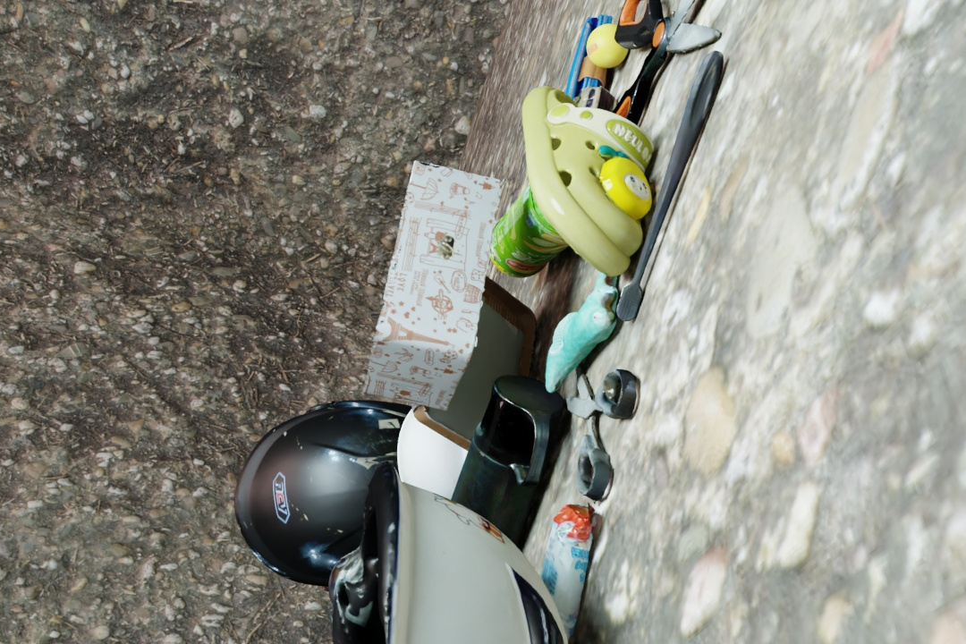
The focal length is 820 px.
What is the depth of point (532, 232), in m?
0.75
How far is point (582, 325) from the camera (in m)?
0.61
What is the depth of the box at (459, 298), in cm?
74.4
